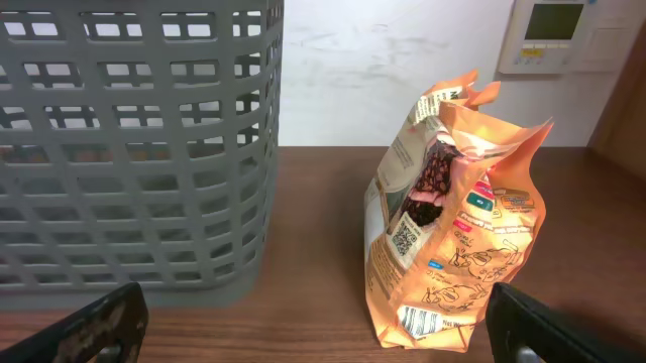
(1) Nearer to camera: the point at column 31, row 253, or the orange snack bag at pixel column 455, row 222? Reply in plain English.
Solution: Measured from the camera, the closer of the point at column 31, row 253 and the orange snack bag at pixel column 455, row 222 is the orange snack bag at pixel column 455, row 222.
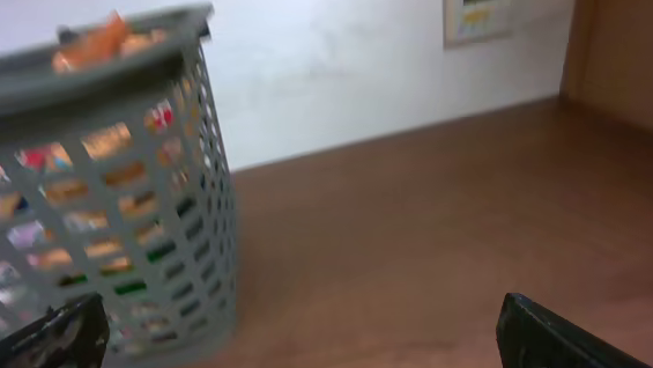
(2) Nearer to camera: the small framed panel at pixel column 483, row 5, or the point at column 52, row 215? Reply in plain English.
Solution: Measured from the camera, the closer of the small framed panel at pixel column 483, row 5 and the point at column 52, row 215 is the point at column 52, row 215.
